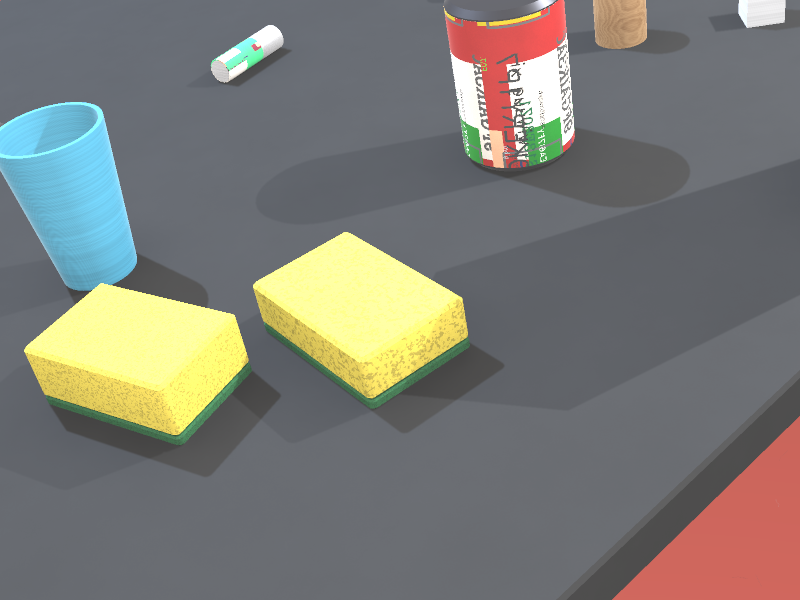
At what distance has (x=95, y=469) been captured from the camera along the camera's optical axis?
0.549m

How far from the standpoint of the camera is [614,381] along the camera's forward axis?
1.769 ft

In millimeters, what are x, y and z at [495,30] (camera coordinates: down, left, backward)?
(-161, -57, -657)

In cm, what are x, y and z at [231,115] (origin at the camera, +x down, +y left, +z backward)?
(-14.4, 13.1, -85.7)

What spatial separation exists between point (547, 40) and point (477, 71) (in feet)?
0.151

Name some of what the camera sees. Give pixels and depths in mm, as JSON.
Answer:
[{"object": "can", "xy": [511, 80], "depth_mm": 675}]

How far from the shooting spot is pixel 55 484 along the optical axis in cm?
54.5

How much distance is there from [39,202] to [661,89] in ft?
1.397

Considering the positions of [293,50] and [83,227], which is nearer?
[83,227]

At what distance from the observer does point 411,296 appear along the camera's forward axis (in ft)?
1.860

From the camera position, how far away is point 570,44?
86.0 centimetres

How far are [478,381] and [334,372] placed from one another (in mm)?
74

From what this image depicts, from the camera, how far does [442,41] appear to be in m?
0.905

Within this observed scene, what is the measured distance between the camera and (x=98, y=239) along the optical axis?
0.665 m

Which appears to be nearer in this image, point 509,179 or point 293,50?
point 509,179

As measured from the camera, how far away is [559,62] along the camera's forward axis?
68.3cm

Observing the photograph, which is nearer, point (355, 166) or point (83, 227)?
point (83, 227)

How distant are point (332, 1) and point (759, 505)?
83.5cm
